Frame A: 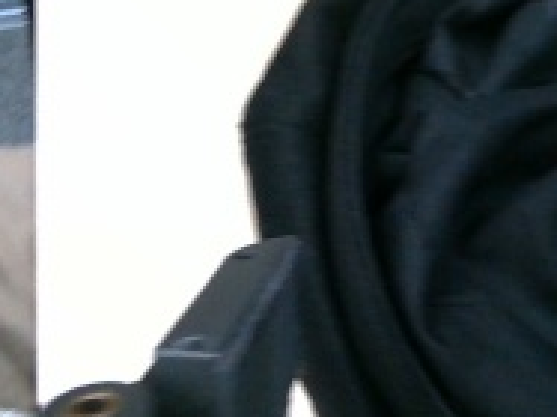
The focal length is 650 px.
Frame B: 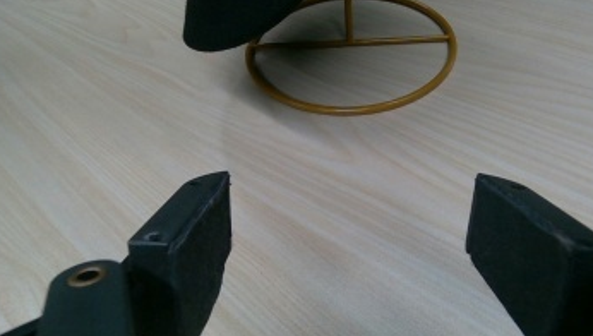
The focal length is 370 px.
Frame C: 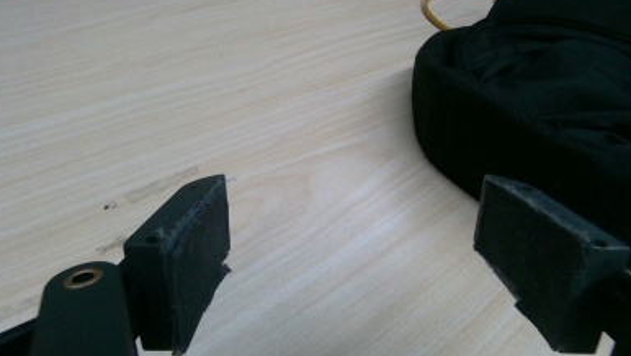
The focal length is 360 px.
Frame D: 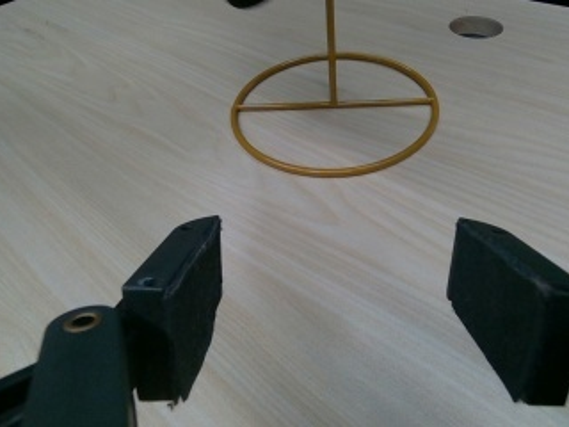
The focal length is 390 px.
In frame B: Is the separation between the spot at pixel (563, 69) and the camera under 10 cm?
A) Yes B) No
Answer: B) No
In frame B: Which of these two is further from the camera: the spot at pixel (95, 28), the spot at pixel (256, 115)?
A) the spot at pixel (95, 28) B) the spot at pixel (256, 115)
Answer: A) the spot at pixel (95, 28)
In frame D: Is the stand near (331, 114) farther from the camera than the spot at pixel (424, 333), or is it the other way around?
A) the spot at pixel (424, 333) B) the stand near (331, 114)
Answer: B) the stand near (331, 114)
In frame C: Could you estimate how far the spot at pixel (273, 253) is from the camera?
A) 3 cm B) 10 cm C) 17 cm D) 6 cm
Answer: C) 17 cm
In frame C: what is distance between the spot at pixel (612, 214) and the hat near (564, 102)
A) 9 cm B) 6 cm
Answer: A) 9 cm
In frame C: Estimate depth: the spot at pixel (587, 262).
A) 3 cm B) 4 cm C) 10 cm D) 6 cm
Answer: D) 6 cm
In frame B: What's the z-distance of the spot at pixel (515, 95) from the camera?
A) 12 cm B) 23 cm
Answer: B) 23 cm
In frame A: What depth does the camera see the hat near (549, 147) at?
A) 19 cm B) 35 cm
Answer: A) 19 cm
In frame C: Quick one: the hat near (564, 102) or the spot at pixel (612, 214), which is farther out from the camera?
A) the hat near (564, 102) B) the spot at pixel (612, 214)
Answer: A) the hat near (564, 102)
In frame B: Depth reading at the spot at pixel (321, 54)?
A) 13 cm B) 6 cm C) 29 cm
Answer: C) 29 cm
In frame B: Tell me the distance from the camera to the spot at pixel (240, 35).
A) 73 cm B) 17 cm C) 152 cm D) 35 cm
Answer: B) 17 cm
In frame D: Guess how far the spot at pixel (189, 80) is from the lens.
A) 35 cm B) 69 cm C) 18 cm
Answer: A) 35 cm
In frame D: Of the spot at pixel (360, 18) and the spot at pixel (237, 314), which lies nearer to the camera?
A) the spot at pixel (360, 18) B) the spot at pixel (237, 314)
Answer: B) the spot at pixel (237, 314)
